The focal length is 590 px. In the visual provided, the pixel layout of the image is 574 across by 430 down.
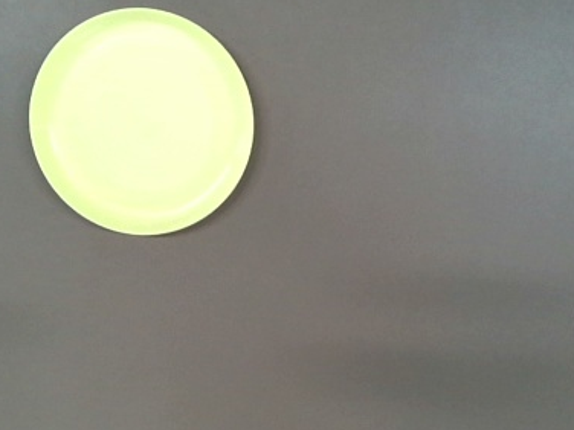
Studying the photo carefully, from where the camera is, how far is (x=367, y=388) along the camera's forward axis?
1.835ft

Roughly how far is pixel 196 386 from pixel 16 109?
11.64 inches

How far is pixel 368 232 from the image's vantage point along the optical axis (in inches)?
21.08

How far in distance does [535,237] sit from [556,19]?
188 millimetres

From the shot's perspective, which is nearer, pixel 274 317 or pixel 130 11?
pixel 130 11

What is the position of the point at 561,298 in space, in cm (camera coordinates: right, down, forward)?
(25.5, 7.8, 56.0)

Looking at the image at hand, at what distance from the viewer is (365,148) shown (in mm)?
523

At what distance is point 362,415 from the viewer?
563 millimetres

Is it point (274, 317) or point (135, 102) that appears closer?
point (135, 102)

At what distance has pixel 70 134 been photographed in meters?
0.49

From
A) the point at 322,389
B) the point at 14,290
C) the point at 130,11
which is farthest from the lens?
the point at 322,389

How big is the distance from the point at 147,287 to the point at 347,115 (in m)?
0.23

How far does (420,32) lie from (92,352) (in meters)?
0.41

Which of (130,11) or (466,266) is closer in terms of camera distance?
(130,11)

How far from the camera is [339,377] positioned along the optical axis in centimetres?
55.5

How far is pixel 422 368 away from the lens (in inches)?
22.05

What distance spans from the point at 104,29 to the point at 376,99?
234 mm

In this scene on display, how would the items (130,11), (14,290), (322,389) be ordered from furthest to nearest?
(322,389) → (14,290) → (130,11)

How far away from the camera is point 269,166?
0.52 meters

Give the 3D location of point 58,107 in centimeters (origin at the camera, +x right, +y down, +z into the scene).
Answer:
(-19.1, -9.0, 48.9)

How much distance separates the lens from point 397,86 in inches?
20.36

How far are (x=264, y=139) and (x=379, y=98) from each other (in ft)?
0.34

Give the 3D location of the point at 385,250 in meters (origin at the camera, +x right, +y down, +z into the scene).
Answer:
(0.088, 0.033, 0.539)
